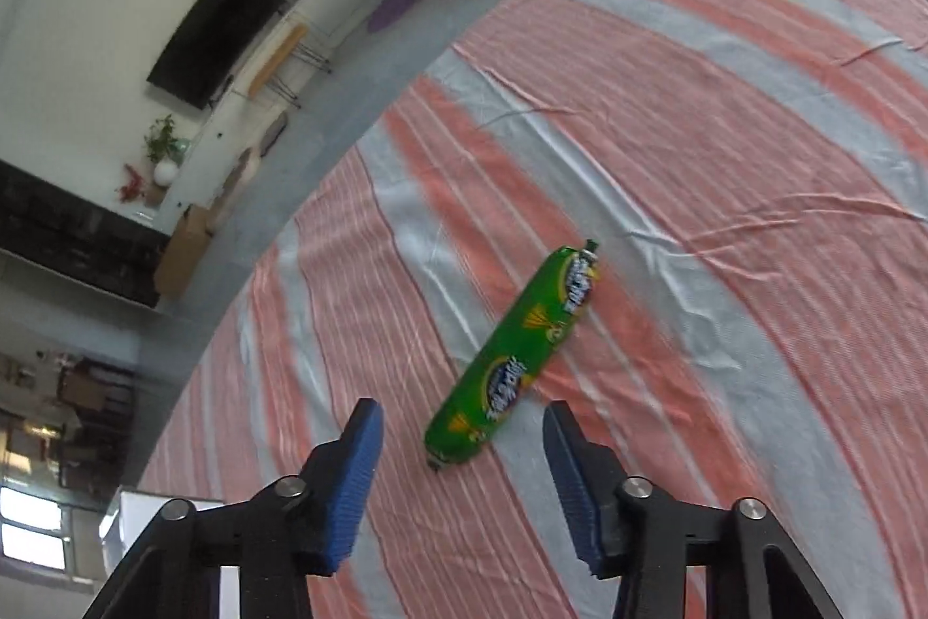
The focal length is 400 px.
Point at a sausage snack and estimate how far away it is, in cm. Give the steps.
Position in the image: (517, 360)
Edge pixels: (489, 336), (540, 373)
Size in the image = √((540 − 489)² + (373 − 336)²) = 63 px
Physical size ≈ 2.3 cm
Depth = focal length × physical size ÷ size in the image = 400 × 2.3 ÷ 63 = 14.6 cm
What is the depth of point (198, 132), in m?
2.011
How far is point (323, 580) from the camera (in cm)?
19.1
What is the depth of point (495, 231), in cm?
19.0
